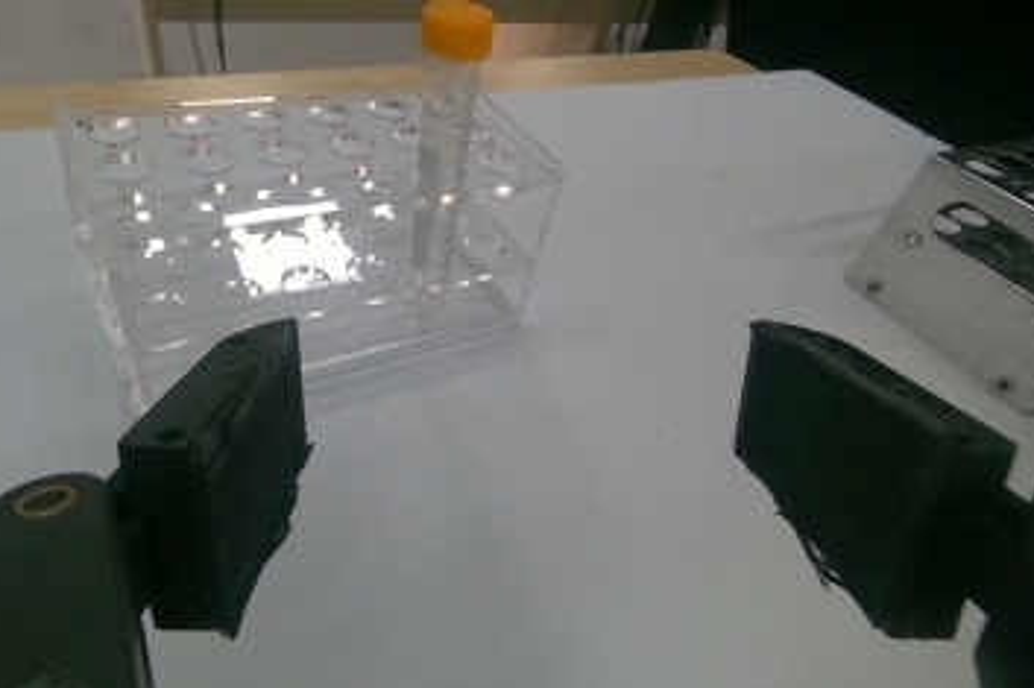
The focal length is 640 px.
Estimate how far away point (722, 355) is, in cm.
28.0
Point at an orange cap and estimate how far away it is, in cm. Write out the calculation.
Location: (458, 39)
Edges: (423, 30), (490, 30)
Span in the image = 490 - 423 = 67 px
Real span ≈ 1.9 cm
Depth = focal length · real span / span in the image = 640 · 1.9 / 67 = 18.1 cm
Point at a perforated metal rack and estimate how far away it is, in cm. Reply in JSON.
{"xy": [968, 259], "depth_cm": 28.5}
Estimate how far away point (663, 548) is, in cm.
20.6
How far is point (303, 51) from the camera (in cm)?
200.8
